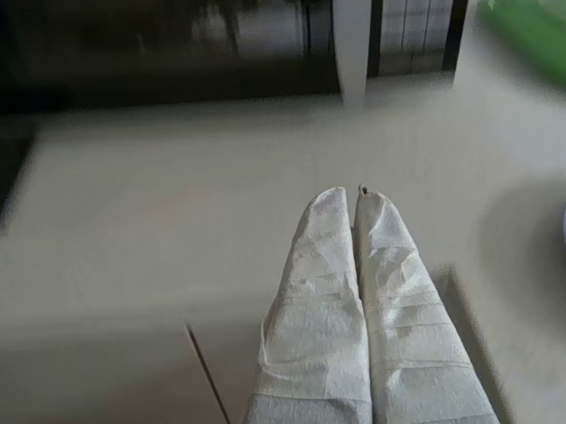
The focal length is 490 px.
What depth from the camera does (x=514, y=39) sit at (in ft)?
1.884

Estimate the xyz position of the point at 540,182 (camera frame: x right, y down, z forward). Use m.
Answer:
(0.225, -0.026, 0.421)

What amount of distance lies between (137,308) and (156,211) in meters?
0.094

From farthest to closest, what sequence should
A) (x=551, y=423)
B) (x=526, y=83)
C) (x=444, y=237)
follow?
(x=526, y=83), (x=444, y=237), (x=551, y=423)

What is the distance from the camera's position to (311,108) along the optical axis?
0.521 m

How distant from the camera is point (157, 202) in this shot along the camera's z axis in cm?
44.4

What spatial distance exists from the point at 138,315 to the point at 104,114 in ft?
0.826

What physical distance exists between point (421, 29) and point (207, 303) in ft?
1.096

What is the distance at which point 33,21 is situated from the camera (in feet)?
1.526

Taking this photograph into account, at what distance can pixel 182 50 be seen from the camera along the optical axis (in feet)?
1.612

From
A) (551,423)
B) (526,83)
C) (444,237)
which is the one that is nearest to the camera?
(551,423)

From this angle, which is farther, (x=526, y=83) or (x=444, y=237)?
(x=526, y=83)

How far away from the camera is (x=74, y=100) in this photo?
1.711 ft

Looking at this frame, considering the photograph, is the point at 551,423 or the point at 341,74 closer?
the point at 551,423

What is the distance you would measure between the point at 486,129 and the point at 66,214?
0.400m

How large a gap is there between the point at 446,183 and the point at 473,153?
0.050m

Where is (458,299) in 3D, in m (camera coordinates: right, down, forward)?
(0.132, 0.066, 0.362)

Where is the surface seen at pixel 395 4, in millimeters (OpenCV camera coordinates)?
(107, -196, 468)

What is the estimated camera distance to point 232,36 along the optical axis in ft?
1.590

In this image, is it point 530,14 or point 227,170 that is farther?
point 530,14

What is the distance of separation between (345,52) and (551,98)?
0.216 metres

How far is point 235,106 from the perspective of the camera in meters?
0.534

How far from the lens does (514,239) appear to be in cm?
38.4
